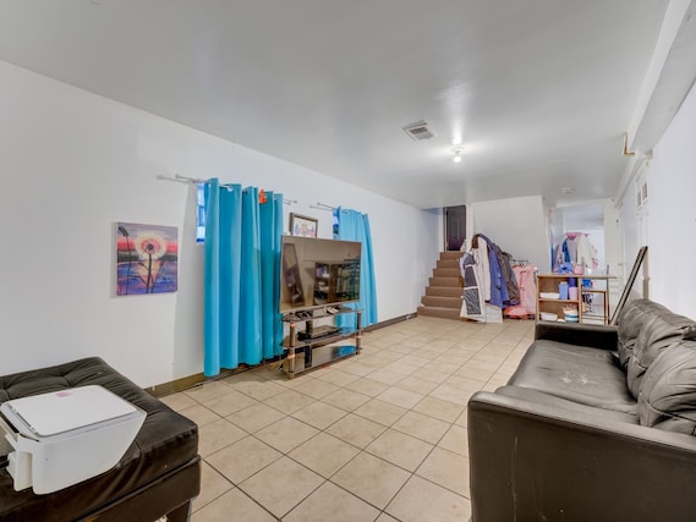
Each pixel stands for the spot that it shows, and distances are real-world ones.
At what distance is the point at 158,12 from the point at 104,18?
31cm

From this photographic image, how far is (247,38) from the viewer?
5.81 ft

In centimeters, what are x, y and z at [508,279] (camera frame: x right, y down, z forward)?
(337, 38, 675)

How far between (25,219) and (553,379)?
353cm

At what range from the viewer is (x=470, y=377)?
3288 millimetres

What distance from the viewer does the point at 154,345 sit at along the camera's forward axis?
2.67m

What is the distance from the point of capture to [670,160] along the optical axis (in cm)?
240

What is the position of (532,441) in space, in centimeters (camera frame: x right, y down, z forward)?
(66, 65, 116)

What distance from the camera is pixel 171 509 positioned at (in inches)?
52.9

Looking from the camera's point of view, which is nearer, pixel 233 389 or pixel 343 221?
pixel 233 389

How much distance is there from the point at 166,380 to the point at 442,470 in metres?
2.33

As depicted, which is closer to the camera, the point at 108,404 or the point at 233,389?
the point at 108,404

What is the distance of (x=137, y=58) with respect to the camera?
1.93 m

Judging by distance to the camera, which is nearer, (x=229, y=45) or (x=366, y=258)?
(x=229, y=45)

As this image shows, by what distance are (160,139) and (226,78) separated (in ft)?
3.27

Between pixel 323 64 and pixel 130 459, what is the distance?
2.29 meters

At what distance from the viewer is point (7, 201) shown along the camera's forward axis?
197 centimetres

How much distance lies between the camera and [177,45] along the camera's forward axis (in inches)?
71.7

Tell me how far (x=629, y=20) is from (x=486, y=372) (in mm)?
3005

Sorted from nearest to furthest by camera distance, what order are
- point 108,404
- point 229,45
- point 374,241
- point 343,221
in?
point 108,404
point 229,45
point 343,221
point 374,241

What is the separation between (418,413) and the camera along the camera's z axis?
8.23ft

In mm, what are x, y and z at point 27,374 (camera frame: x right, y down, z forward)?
(-1999, 708, 1927)

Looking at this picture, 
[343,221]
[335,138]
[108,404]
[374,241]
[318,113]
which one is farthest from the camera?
[374,241]
